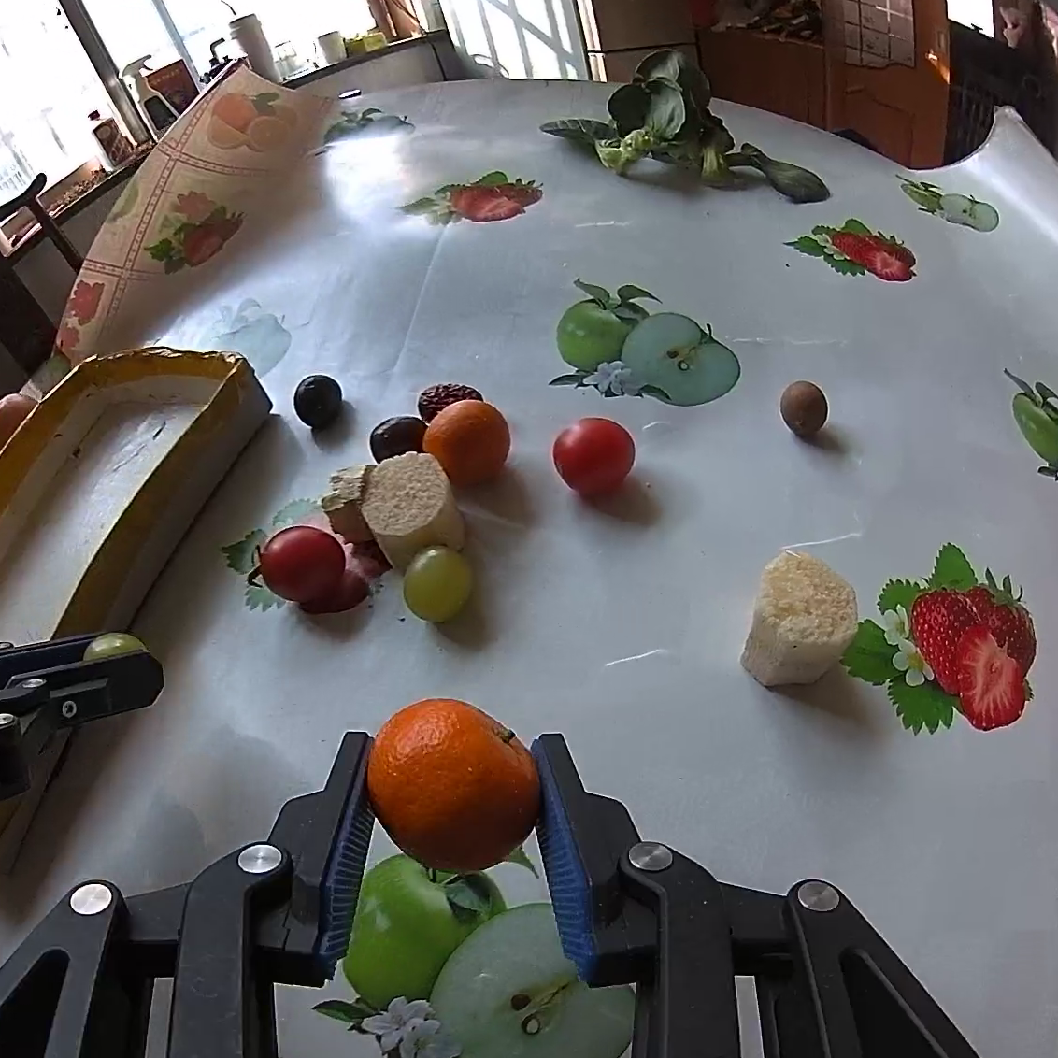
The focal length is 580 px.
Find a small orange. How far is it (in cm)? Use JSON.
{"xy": [452, 782], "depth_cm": 9.5}
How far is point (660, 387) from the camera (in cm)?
23.6
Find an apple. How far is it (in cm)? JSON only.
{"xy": [416, 913], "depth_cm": 15.2}
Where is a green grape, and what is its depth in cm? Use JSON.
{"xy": [436, 579], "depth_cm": 19.6}
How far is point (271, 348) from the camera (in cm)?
32.3
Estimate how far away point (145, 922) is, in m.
0.062
